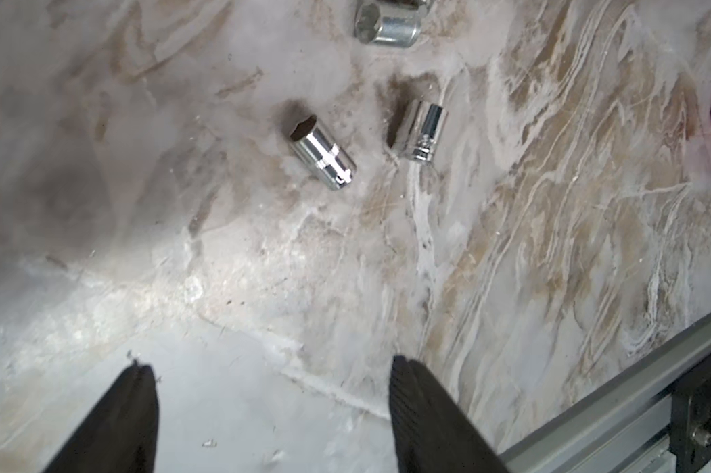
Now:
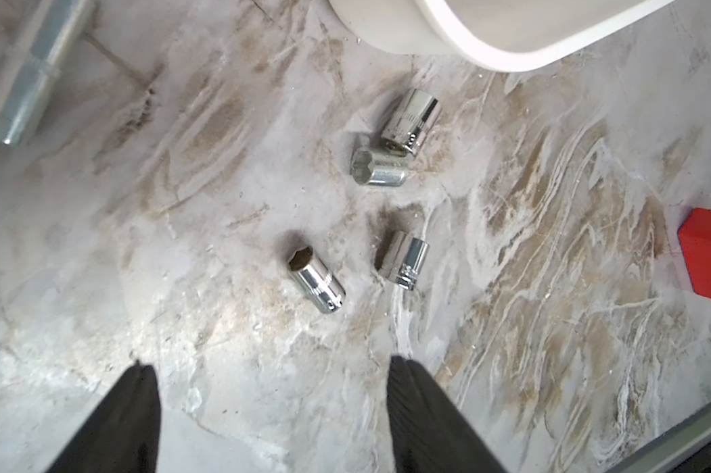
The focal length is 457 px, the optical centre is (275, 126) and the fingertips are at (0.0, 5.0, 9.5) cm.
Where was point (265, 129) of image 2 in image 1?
out of view
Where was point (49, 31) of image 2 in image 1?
out of view
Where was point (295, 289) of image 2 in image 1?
[299, 167]
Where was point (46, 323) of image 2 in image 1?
[11, 203]
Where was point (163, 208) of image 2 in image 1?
[138, 71]
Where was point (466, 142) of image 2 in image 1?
[483, 4]
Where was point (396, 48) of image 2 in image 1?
out of view
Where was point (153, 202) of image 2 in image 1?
[125, 63]
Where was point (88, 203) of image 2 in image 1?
[47, 63]
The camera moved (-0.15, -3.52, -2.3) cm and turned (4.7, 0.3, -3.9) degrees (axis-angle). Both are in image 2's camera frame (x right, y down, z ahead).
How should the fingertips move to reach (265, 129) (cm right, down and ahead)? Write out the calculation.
Same point in image 1: out of view, so can't triangulate
Depth by eye ≈ 18.0 cm
Right of the camera = (x − centre x) × depth / focal length = (265 − 275) × 18.0 / 457 = -0.4 cm
Down from the camera = (y − centre y) × depth / focal length = (129 − 126) × 18.0 / 457 = 0.1 cm
Offset = (right, down, depth) − fingertips = (-0.4, 0.1, 18.0) − (0.0, 5.0, 9.5) = (-0.4, -4.9, 8.5) cm
Between the fingers? no
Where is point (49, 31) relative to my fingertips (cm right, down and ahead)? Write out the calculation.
Same point in image 1: out of view, so can't triangulate
Depth by eye ≈ 13.3 cm
Right of the camera ≈ -6.6 cm
Down from the camera ≈ -2.6 cm
Offset = (right, down, depth) − fingertips = (-6.6, -2.6, 13.3) − (0.0, 5.0, 9.5) = (-6.6, -7.6, 3.8) cm
Between the fingers? no
